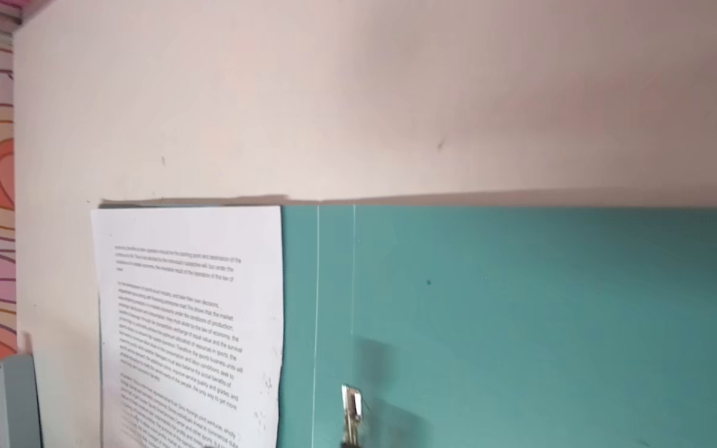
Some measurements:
estimated depth of the files @ [192, 328]:
10.0 inches.
depth to pixel [603, 377]:
5.8 inches.
range to pixel [603, 369]:
5.8 inches.
